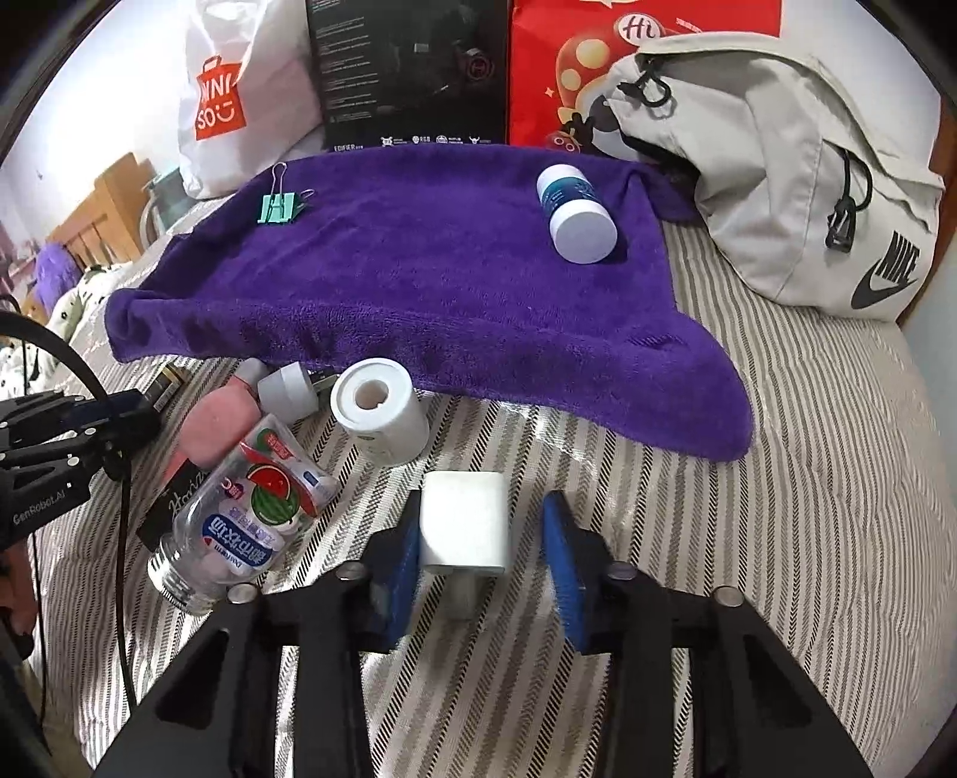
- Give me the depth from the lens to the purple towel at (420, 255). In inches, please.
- 7.9 in
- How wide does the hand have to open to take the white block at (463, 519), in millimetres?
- 24 mm
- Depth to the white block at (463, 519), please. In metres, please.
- 0.095 m
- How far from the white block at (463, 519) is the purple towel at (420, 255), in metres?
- 0.163 m
